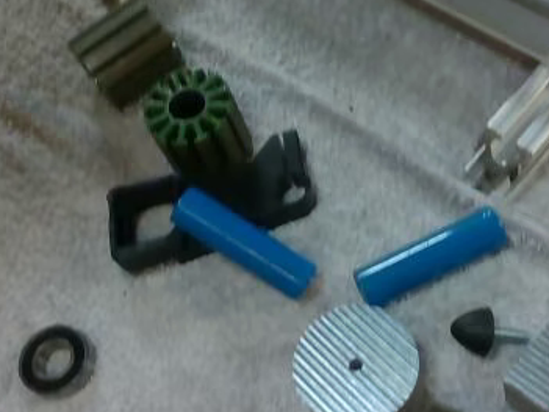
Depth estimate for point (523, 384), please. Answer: Approximately 0.348 meters
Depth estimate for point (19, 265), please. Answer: Approximately 0.446 meters
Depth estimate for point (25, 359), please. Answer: Approximately 0.418 meters
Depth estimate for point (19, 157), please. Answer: Approximately 0.475 meters
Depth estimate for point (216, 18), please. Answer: Approximately 0.502 meters
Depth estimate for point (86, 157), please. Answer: Approximately 0.466 meters
